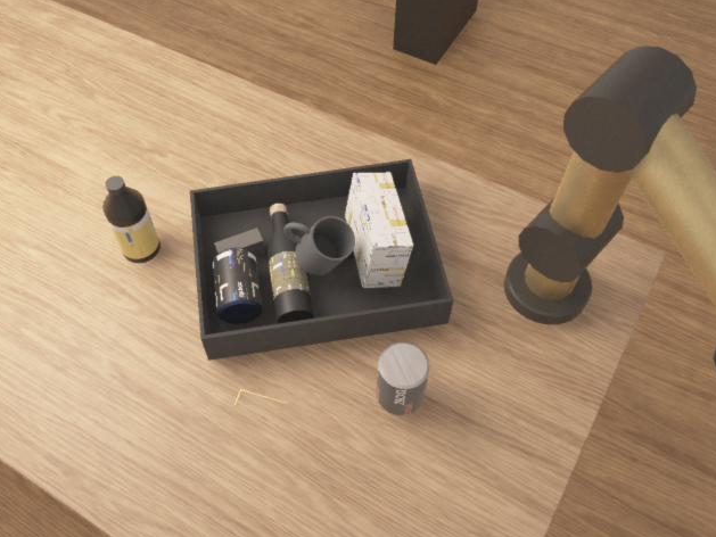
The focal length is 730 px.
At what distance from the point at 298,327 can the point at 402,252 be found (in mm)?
201

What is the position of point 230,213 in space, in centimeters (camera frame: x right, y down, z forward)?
(-23.6, -10.2, 134.5)

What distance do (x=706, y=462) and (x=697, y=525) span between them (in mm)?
171

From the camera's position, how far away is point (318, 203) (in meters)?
1.360

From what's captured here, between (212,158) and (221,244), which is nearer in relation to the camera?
(221,244)

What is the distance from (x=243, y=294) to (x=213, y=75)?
0.605 meters

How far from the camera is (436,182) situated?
4.570 ft

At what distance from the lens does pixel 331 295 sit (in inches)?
49.31

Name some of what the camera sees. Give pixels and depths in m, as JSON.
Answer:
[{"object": "can", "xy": [237, 286], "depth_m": 1.173}, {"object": "box", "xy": [378, 230], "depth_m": 1.165}, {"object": "mug", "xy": [327, 240], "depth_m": 1.249}, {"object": "bottle", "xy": [287, 272], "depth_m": 1.205}]

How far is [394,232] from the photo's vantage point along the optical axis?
3.829 ft

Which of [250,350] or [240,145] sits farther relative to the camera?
[240,145]

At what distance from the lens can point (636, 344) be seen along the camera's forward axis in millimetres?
2149

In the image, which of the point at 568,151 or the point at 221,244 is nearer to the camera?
the point at 221,244

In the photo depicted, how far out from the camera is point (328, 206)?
1.356 metres

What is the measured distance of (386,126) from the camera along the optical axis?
2.602 meters

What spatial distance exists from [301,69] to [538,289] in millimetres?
1811

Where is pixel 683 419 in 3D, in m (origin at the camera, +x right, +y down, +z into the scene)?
(0.871, 0.405, 2.028)

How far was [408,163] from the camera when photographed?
4.346ft
